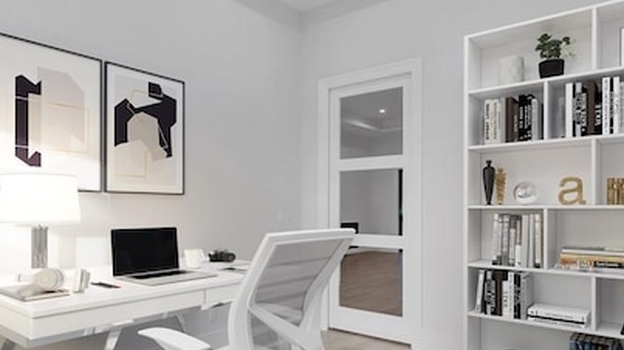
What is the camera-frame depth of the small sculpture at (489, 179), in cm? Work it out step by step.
Edges: (488, 159), (488, 205)
True size parallel to the image plane ≈ 31.0 cm
Apparent size = 205 - 159 = 46 px
Focal length ≈ 460 px
Distance from the camera = focal length · true size / apparent size = 460 · 31.0 / 46 = 310.0 cm
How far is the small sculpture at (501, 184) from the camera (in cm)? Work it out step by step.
Edges: (501, 167), (499, 205)
True size parallel to the image plane ≈ 25.7 cm
Apparent size = √((501 - 499)² + (205 - 167)²) = 38 px
Distance from the camera = focal length · true size / apparent size = 460 · 25.7 / 38 = 311.1 cm
